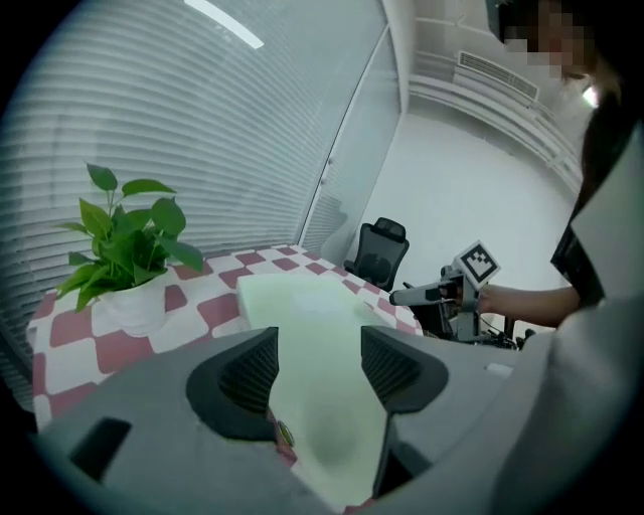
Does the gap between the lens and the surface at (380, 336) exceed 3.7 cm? Yes
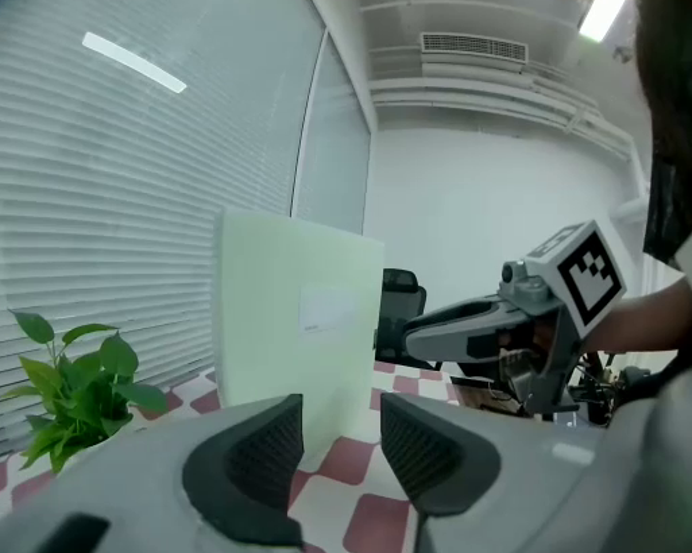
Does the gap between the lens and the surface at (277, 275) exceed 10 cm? Yes
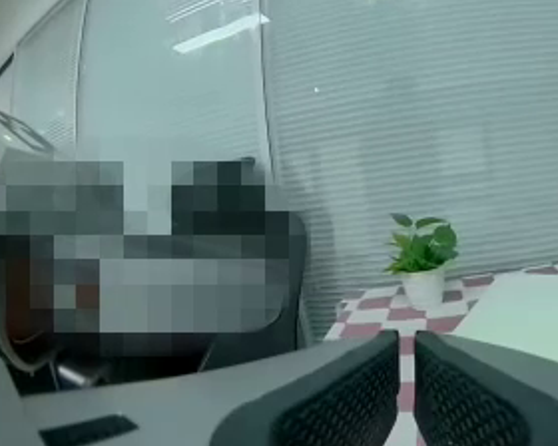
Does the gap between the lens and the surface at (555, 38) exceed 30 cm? Yes
